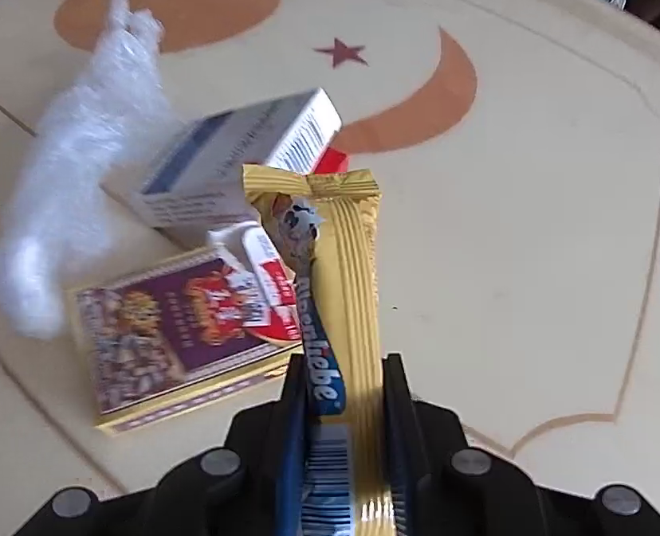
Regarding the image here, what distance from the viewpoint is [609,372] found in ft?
0.672

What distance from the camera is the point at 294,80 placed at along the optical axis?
302 mm

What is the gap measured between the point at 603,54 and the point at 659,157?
143 millimetres

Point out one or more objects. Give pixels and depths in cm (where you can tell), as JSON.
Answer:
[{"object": "patterned flat box", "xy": [168, 341], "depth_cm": 17.6}, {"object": "blue-and-white box", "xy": [240, 162]}, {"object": "bag", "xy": [76, 170], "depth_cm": 17.2}, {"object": "yellow snack wrapper", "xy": [343, 257], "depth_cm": 11.4}]

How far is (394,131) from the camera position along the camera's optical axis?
28.2 centimetres

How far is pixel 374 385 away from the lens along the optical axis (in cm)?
10.3

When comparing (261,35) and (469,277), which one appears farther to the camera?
(261,35)

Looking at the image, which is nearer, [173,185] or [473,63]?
[173,185]

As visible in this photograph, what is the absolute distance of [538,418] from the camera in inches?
7.53

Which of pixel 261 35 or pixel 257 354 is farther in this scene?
pixel 261 35

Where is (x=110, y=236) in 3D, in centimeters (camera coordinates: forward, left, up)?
(22.4, 10.8, 1.5)

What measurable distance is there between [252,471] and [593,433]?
0.175 m

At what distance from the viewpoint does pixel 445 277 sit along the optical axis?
228 millimetres

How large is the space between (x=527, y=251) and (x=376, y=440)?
0.579 ft

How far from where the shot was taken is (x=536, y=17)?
0.404m

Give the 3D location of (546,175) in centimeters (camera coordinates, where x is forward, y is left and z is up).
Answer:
(27.5, -13.1, 5.6)

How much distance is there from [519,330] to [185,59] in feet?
0.895

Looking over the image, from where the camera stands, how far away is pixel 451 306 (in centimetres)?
21.9
